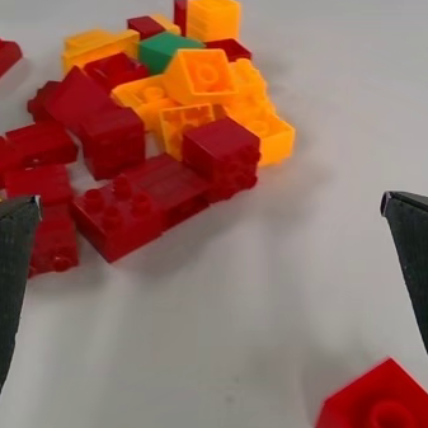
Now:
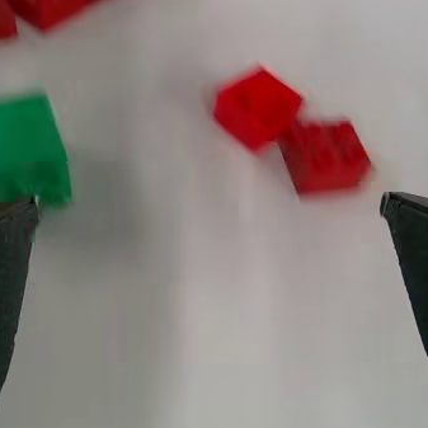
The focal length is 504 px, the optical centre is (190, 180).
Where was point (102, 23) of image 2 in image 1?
[183, 250]
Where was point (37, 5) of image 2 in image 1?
[106, 232]
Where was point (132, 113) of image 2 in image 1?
[205, 401]
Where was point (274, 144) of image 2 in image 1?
out of view
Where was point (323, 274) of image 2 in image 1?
out of view
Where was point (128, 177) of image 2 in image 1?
out of view
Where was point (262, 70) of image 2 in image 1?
[394, 362]
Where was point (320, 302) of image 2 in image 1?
out of view
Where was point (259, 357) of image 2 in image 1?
out of view
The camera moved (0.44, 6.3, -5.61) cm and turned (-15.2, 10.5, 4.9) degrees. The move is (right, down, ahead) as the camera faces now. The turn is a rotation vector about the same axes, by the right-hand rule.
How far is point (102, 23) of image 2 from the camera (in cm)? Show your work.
Same point in image 1: (183, 250)
Lens distortion: small
Corrected for the turn = (183, 250) rotated by (15.2, -10.5, -4.9) degrees = (89, 120)
Shift in y = 120 - 23 = 97 px
Pixels from centre = 120 - 180 = -60 px
Depth = (focal length × move down - pixels from centre × move ahead) / shift = (504 × 6.3 - (-60) × (-5.61)) / 97 = (3175.2 - 336.6) / 97 = 2838.6 / 97 = 29.3 cm
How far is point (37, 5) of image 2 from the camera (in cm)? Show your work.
Same point in image 1: (106, 232)
Lens distortion: small
Corrected for the turn = (106, 232) rotated by (15.2, -10.5, -4.9) degrees = (5, 108)
Shift in y = 108 - 5 = 103 px
Pixels from centre = 108 - 180 = -72 px
Depth = (focal length × move down - pixels from centre × move ahead) / shift = (504 × 6.3 - (-72) × (-5.61)) / 103 = (3175.2 - 403.92) / 103 = 2771.28 / 103 = 26.9 cm
